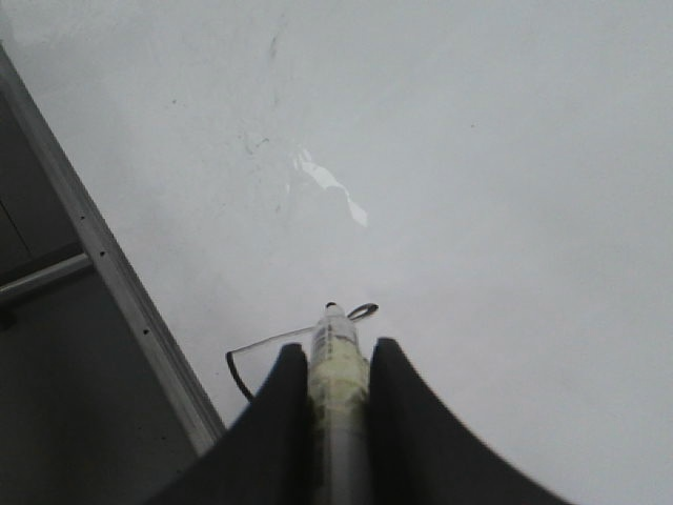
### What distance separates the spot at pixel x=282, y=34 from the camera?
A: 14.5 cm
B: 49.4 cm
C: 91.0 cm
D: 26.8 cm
D

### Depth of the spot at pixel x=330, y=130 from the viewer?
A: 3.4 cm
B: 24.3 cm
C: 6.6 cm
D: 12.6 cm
B

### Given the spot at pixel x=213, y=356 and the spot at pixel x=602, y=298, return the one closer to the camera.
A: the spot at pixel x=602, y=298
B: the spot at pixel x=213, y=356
A

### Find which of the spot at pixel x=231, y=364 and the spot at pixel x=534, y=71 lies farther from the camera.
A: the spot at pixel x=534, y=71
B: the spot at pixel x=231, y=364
B

